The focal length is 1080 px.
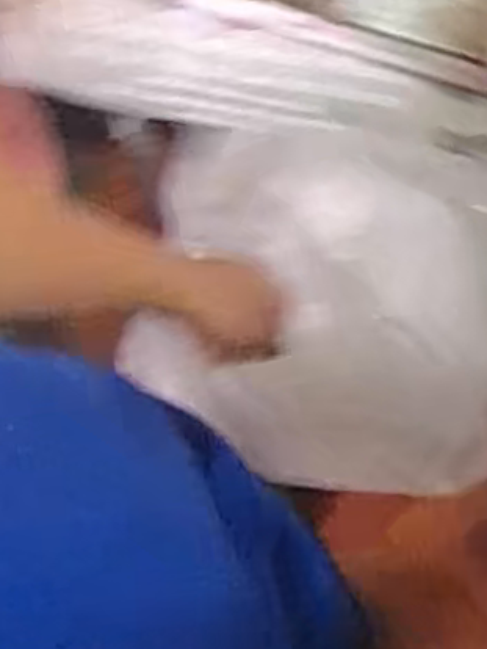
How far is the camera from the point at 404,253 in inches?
42.57

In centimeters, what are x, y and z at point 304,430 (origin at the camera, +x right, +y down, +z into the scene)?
(6.2, 10.5, 108.9)

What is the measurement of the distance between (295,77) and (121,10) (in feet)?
0.454

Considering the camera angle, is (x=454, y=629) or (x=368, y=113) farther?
(x=454, y=629)

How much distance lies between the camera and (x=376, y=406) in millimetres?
1069

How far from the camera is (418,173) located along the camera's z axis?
1037 millimetres

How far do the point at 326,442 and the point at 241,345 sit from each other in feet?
1.220

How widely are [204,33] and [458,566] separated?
92.0 cm

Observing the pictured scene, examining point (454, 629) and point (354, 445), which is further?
point (454, 629)

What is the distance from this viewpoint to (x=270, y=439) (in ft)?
3.625

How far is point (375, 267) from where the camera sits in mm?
1093

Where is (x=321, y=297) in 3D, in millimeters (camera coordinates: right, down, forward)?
(70, -25, 961)

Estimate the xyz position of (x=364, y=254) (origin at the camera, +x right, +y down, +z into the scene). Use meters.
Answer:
(0.123, -0.071, 1.096)

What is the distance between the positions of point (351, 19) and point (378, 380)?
1.308ft

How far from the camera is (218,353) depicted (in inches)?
30.37

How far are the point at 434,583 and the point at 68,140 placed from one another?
0.787 metres

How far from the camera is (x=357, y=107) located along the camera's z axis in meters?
0.761

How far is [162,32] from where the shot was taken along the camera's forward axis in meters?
0.773

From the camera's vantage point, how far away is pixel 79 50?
78.7 cm

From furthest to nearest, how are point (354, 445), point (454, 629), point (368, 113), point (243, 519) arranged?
point (454, 629) → point (354, 445) → point (368, 113) → point (243, 519)

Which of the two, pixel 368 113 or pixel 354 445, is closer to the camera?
pixel 368 113

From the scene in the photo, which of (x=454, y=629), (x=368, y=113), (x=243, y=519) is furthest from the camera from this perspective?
(x=454, y=629)

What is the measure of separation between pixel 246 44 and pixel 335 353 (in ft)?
1.106
